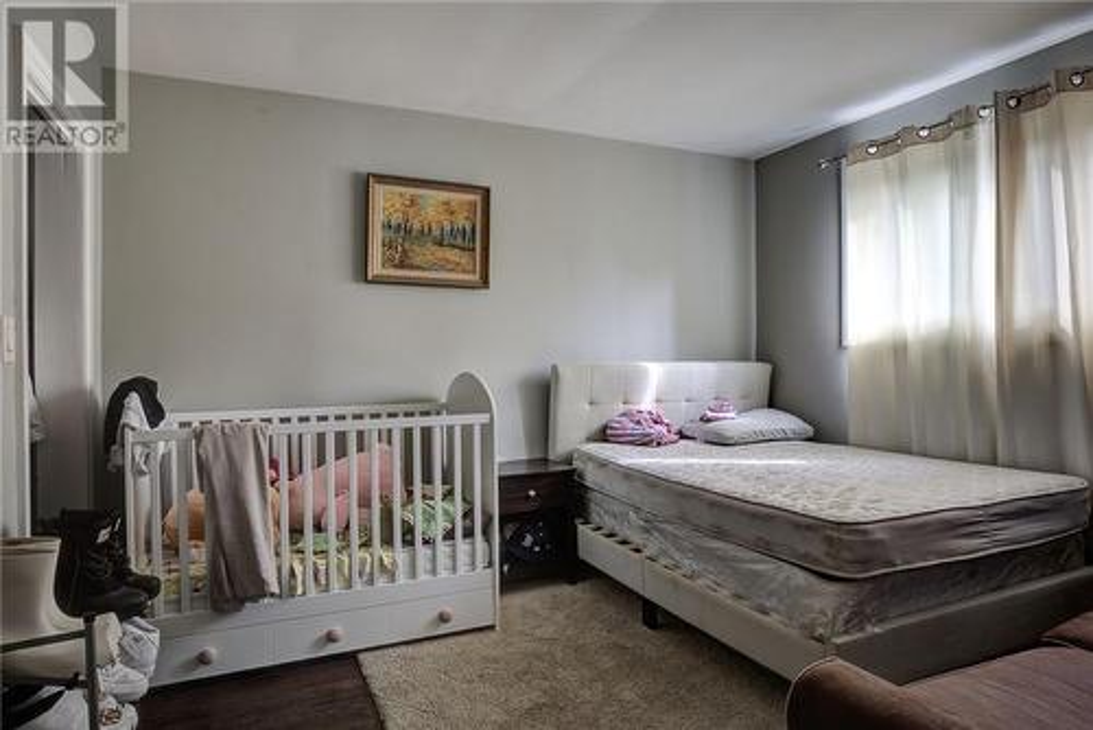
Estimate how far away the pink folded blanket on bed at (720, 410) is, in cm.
368.4
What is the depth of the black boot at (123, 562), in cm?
148.5
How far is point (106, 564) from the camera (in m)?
1.352
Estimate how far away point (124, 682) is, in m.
1.649
